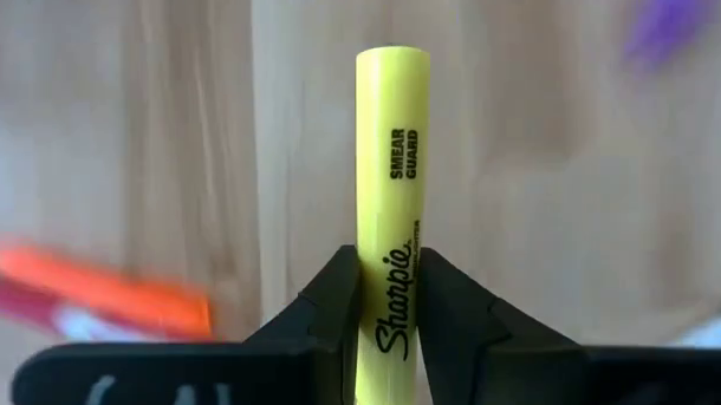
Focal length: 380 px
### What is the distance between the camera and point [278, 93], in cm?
about 15 centimetres

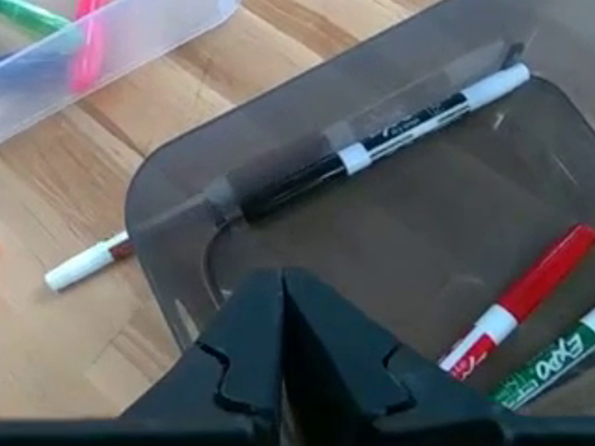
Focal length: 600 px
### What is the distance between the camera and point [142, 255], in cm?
about 18 centimetres

